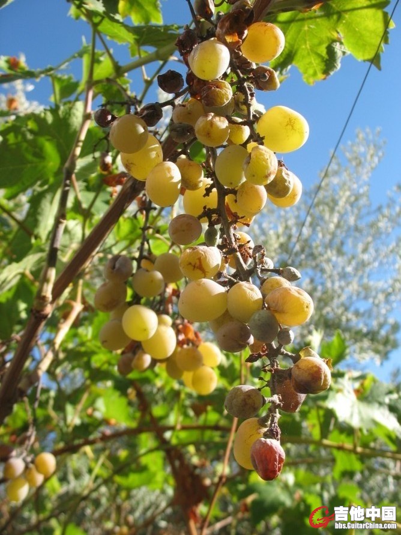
Width-wise, the green grape located at (283, 129) comes in at 1.9 centimeters.
The depth at the green grape located at (283, 129) is 28.8 centimeters.
